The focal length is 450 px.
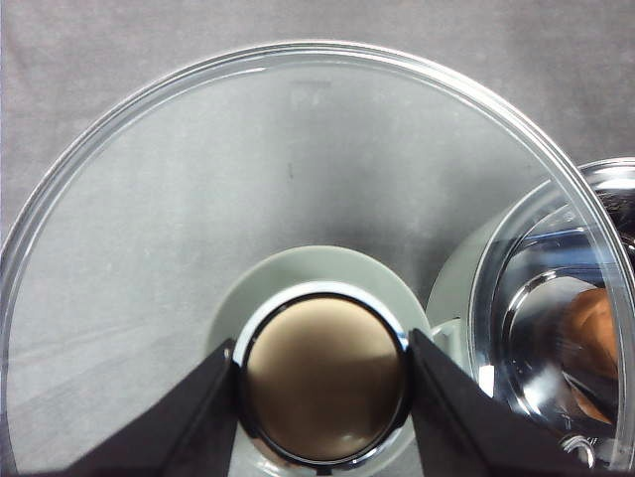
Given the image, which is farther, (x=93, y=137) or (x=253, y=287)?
(x=93, y=137)

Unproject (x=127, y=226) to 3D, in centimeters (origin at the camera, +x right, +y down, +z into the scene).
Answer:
(-19.5, -1.1, 43.5)

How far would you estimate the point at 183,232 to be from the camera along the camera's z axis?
43.3 centimetres

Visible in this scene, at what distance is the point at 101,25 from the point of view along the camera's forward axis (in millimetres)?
509

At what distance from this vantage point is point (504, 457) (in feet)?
0.233

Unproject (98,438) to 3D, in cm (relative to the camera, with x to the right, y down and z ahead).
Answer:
(-19.2, 16.7, 37.6)

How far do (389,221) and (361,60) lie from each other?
0.875 ft

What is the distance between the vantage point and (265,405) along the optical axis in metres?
0.105

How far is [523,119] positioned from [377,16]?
0.386 m

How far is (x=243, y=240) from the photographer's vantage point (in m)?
0.430

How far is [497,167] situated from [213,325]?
387 millimetres

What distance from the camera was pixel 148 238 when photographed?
431 millimetres

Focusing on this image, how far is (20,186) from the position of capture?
44.8 cm

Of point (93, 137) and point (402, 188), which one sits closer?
point (93, 137)

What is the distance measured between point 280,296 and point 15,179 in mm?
460

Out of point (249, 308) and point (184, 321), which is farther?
point (184, 321)

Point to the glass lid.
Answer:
(299, 179)

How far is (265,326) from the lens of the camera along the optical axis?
0.109 meters
